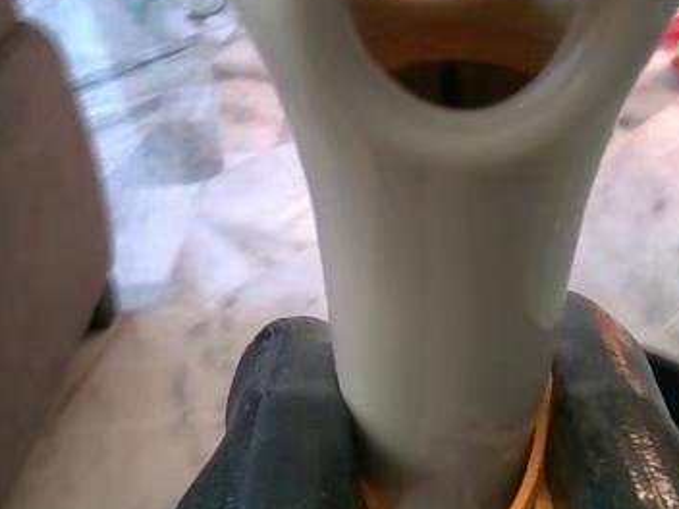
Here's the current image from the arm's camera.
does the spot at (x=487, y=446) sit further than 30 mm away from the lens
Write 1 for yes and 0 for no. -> 1
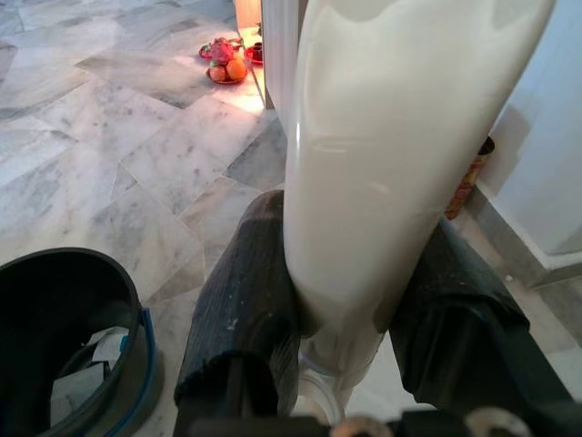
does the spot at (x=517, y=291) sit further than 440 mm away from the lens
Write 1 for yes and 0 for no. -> 1
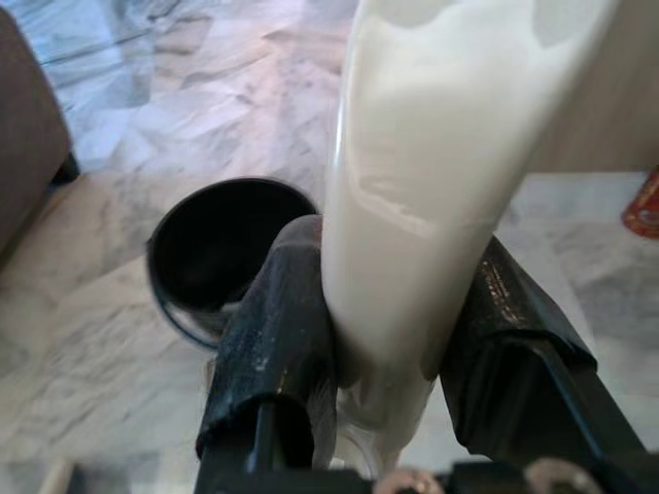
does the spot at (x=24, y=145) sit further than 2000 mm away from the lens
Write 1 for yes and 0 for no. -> 0
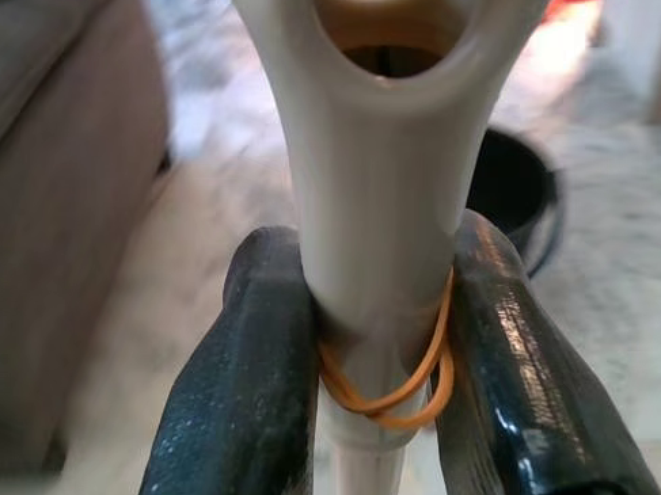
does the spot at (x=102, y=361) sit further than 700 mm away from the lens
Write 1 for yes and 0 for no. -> 1
